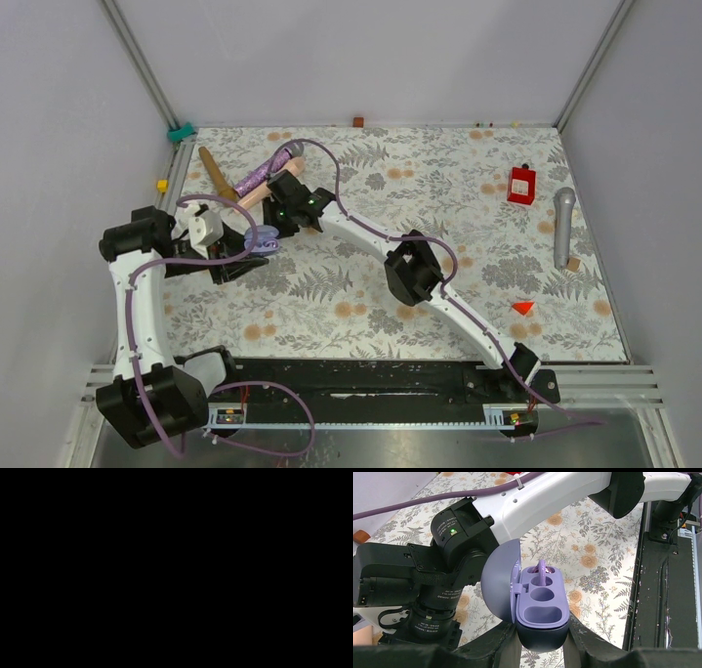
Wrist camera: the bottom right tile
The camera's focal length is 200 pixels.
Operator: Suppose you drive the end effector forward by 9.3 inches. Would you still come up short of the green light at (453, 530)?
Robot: No.
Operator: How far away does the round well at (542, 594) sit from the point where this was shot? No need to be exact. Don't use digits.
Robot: Five inches.
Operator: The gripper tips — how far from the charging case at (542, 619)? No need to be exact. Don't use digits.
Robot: Two inches.
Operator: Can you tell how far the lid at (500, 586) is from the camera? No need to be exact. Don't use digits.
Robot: Four inches.
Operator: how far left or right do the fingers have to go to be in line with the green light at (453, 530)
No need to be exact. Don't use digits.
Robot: Left: four inches.
